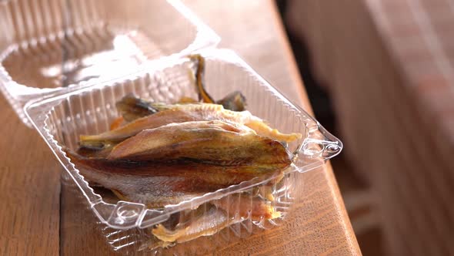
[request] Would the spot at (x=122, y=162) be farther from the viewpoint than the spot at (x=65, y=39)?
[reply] No.
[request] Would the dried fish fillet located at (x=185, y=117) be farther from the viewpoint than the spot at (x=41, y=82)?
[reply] No.
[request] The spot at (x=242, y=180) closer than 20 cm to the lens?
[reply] No.
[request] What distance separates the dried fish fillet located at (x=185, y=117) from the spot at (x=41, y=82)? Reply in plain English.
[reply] Approximately 13.6 cm.
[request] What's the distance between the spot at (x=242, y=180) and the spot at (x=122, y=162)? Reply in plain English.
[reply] The distance is about 5.5 cm.
